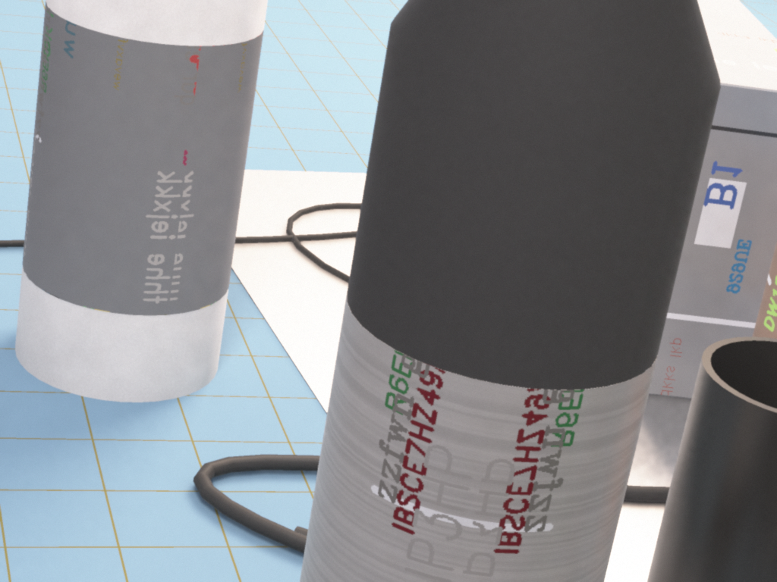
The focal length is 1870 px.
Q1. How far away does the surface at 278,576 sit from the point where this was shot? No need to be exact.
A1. about 670 mm

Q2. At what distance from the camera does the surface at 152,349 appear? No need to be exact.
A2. about 770 mm

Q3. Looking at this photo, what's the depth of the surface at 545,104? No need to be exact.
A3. about 451 mm

